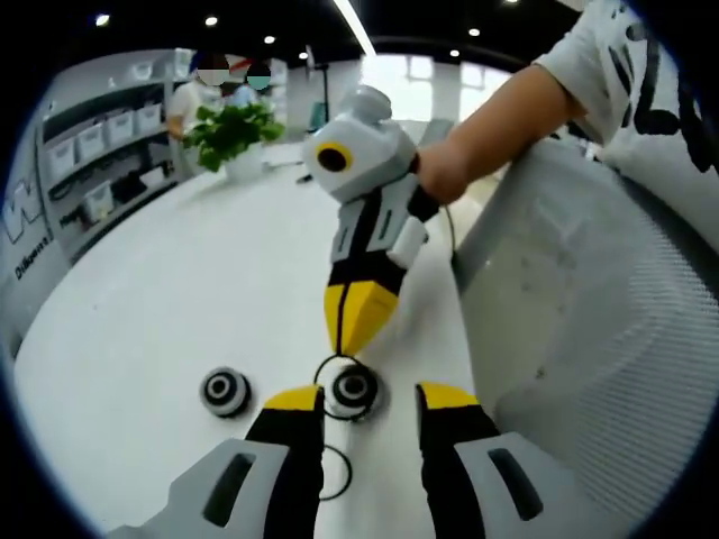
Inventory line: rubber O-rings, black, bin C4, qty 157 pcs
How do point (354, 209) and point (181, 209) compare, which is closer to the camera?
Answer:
Point (354, 209).
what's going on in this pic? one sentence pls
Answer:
A yellow-tipped gripper held by a person is reaching toward a small round part on a white table, seen from between the jaws of another gripper.
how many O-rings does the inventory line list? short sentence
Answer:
The inventory line lists 157 pcs.
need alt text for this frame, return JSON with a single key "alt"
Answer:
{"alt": "Fisheye view of a white tabletop with two grippers, small round parts and a leafy plant in the background"}
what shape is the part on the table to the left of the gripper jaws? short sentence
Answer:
It's round, with concentric rings on top.
